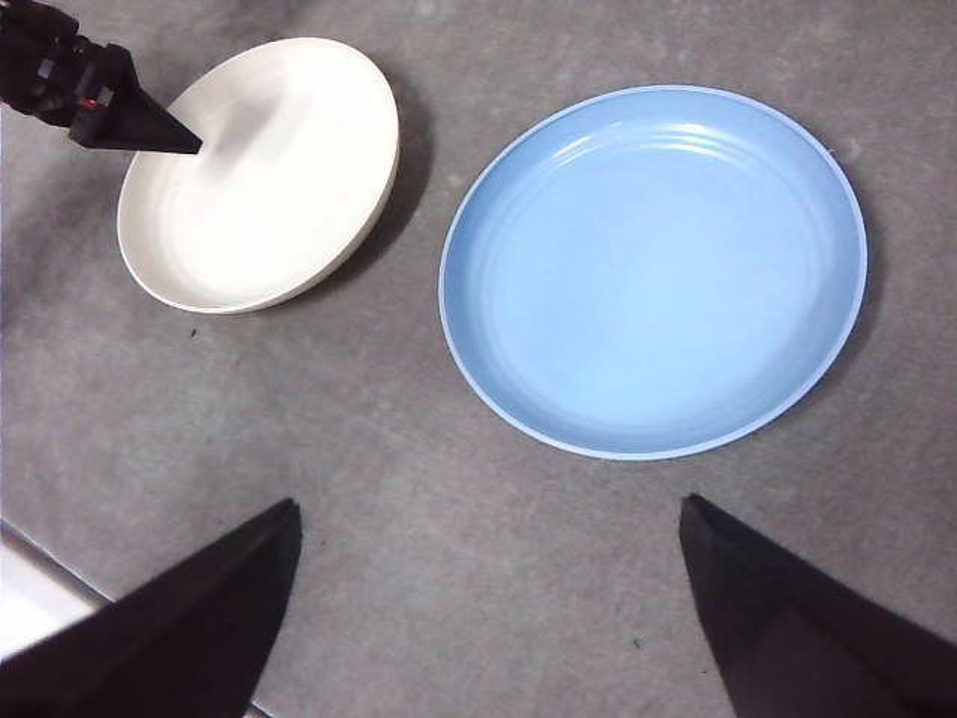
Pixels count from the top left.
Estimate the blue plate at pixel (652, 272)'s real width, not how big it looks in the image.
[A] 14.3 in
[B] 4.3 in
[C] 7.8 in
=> C
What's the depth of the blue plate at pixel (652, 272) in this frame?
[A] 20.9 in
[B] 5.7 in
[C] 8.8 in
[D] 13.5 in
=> D
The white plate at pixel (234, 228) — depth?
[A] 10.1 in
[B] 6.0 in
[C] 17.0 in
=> C
